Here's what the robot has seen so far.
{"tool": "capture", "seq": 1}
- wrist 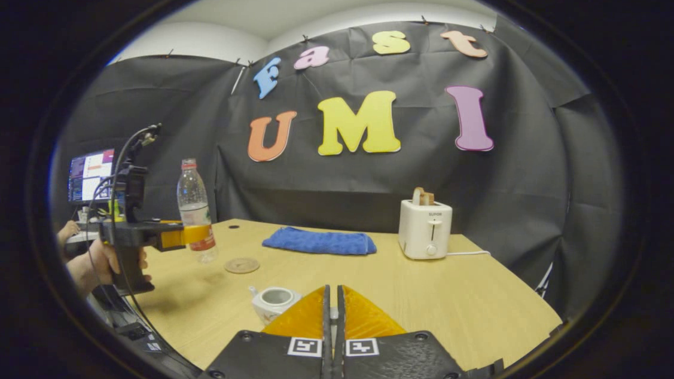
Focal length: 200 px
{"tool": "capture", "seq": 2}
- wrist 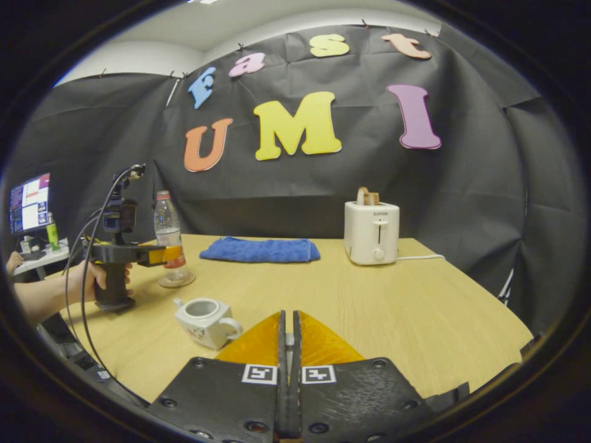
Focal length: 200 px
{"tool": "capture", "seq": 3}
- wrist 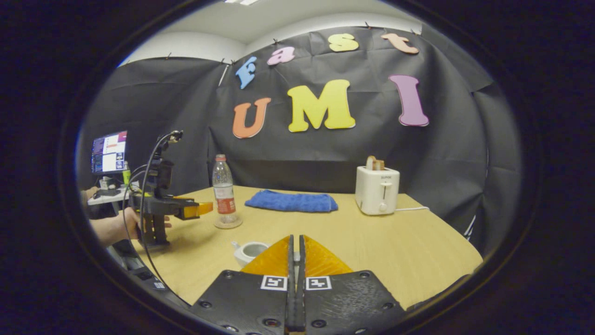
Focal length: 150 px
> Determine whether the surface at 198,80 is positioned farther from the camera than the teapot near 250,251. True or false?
True.
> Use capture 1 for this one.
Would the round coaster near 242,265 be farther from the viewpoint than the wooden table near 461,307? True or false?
True.
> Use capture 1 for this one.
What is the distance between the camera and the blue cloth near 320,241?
About 0.573 m from the camera.
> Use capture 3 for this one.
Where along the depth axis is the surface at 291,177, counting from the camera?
Estimated at 0.772 m.
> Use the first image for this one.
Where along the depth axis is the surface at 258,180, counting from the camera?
I'd estimate 0.907 m.
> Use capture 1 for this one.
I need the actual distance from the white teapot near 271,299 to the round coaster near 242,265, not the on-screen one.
It comes to 0.243 m.
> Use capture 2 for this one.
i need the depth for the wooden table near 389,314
About 0.247 m.
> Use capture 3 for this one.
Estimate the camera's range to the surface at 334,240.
That's 0.313 m.
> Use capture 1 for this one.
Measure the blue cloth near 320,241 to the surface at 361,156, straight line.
Approximately 0.401 m.
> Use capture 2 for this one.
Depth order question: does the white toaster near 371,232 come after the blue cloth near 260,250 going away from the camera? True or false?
False.
